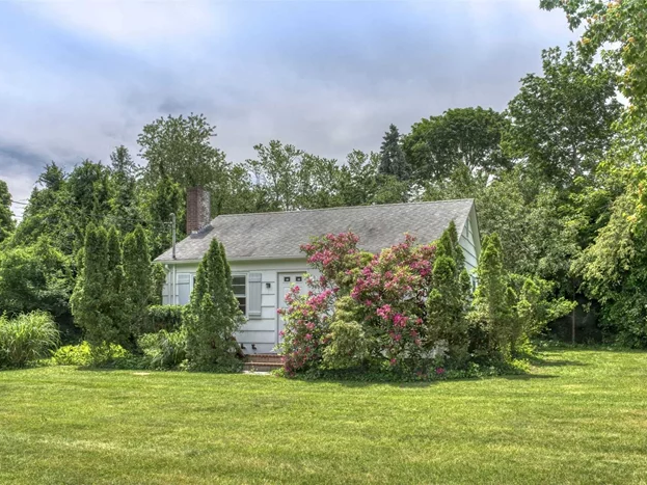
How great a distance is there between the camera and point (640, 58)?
5.59m

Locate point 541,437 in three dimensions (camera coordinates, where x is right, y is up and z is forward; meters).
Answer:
(2.18, -1.95, 5.52)

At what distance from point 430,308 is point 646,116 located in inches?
197

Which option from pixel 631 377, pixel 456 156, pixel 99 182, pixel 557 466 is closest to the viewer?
pixel 557 466

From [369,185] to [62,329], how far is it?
1898cm

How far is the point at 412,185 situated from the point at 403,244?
26676 millimetres

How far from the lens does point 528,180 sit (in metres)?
23.9

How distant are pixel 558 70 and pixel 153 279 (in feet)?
65.9

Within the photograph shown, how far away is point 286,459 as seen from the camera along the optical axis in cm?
487

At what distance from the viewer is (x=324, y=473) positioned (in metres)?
4.48

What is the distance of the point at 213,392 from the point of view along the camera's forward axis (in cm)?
862

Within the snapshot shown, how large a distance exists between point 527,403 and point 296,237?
848 centimetres

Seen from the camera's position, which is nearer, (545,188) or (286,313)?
(286,313)

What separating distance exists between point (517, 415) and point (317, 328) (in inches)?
191

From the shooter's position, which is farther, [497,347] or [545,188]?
[545,188]

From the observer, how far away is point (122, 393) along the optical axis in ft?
28.2

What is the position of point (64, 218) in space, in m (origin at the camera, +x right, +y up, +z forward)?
(-10.07, 0.93, 21.41)

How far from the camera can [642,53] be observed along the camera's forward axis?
559 centimetres

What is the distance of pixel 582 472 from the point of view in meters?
4.42

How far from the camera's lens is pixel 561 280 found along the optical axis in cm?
1924

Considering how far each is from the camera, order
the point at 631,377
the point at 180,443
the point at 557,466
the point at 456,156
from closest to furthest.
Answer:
the point at 557,466 → the point at 180,443 → the point at 631,377 → the point at 456,156

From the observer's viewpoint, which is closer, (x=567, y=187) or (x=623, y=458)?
(x=623, y=458)

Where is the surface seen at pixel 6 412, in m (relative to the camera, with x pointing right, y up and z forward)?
(-4.06, -2.18, 7.03)
